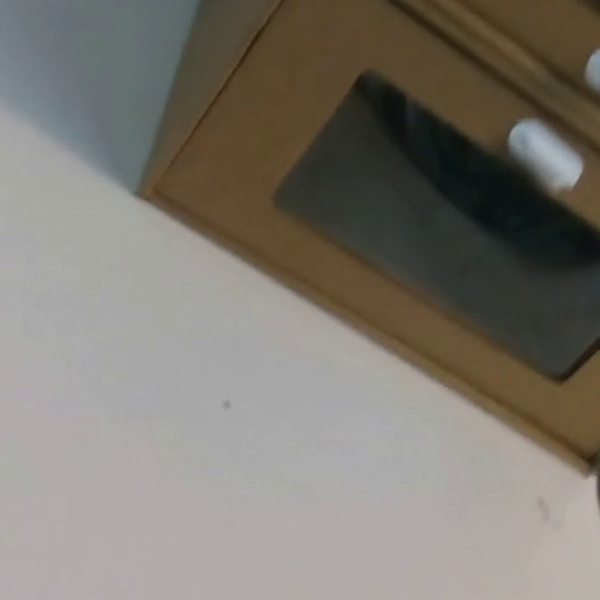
Q1. Suppose you trimmed away the left half of the picture. Would most of the handle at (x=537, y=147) remain?
A. no B. yes
A1. B

Q2. Would the handle be in the half of this photo touching the neighbouring image if the neighbour went on the right?
A. no B. yes
A2. B

